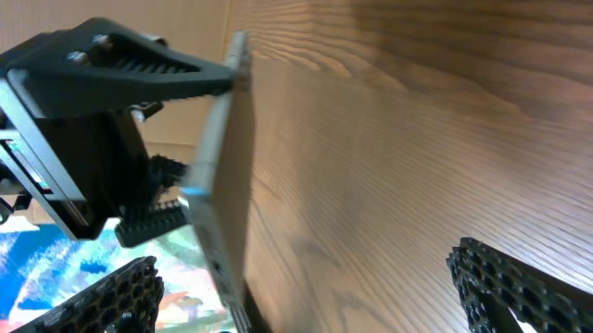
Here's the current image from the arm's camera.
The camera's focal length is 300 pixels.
The distance between the camera and the surface at 406,36 comes out to 240 millimetres.
The surface at 120,223 lies at roughly 179 millimetres from the camera.
As for the surface at 182,142 and the surface at 334,92, the farther away is the surface at 182,142.
Looking through the camera, the surface at 276,185 is about 437 millimetres away.
The distance from the camera to the surface at 51,120 is 126 millimetres.
The distance between the lens and the surface at 56,196 is 142 millimetres.
